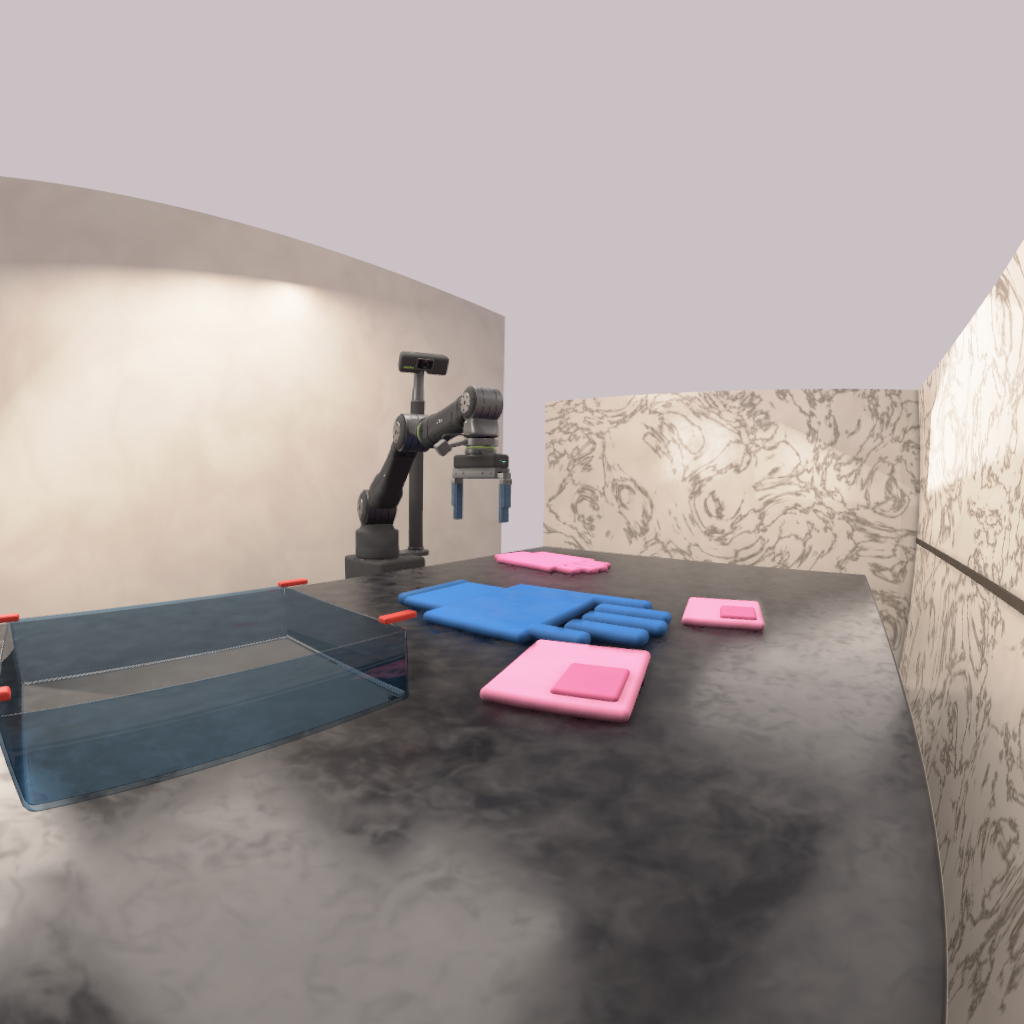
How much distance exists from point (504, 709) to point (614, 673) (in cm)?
14.9

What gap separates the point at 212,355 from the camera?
2.06 m

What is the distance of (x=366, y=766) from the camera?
0.40 meters

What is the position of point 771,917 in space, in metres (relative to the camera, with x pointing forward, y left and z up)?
(0.203, -0.161, -0.251)

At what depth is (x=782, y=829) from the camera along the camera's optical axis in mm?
289

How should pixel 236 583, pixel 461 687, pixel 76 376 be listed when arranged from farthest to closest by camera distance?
pixel 236 583
pixel 76 376
pixel 461 687

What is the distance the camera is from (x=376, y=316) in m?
2.87

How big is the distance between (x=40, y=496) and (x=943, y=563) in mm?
3808

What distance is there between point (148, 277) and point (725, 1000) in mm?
2765

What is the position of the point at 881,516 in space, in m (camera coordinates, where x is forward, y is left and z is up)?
(2.226, -2.056, -0.025)

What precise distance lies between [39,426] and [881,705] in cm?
269.7

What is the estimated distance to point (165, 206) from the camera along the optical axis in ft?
5.55

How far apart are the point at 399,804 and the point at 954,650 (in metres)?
1.87

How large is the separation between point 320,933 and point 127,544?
227.3 centimetres

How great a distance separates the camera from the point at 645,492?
310.9cm

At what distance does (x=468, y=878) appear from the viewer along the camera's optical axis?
266 mm

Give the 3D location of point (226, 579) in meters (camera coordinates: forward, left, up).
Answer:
(2.204, 1.442, -0.341)

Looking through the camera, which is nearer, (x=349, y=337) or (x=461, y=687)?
(x=461, y=687)

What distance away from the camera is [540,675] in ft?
1.98

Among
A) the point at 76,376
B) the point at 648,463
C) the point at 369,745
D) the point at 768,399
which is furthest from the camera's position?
the point at 648,463

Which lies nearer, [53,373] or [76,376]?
[53,373]

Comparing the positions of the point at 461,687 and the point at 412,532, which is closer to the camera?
the point at 461,687

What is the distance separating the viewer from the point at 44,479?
1434 millimetres
